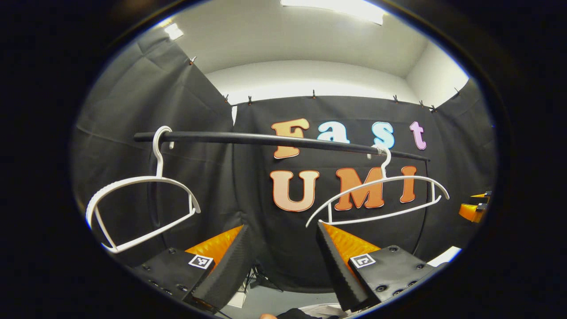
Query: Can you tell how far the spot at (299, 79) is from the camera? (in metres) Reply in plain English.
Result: About 2.18 m.
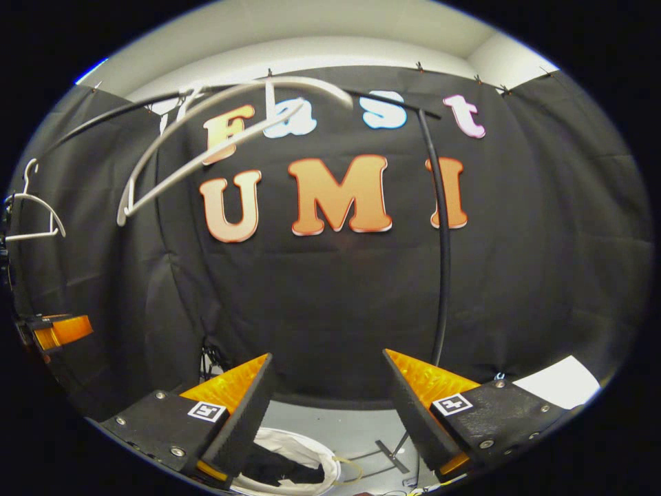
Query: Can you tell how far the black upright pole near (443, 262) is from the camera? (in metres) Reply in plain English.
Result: About 0.35 m.
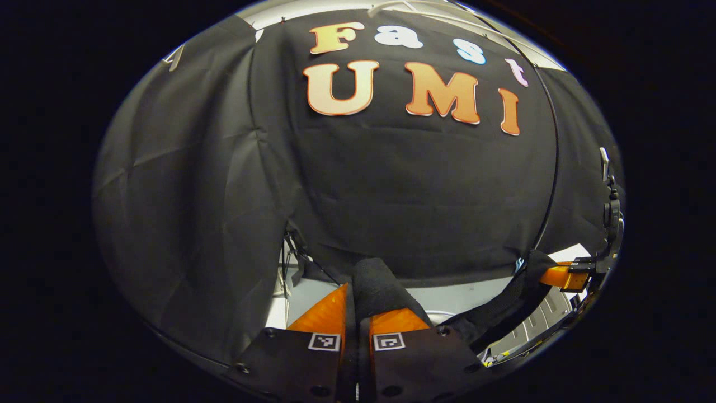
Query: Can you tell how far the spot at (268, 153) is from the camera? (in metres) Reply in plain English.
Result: About 0.69 m.
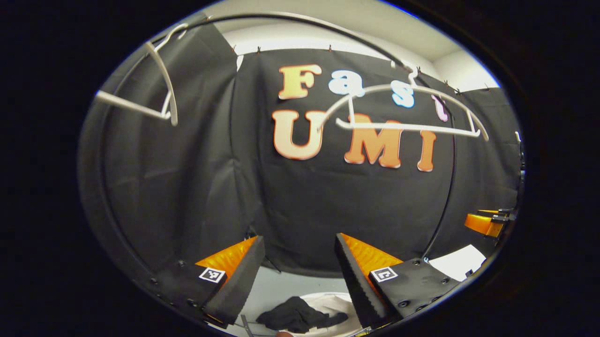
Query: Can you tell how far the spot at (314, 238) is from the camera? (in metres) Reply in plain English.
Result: About 0.91 m.
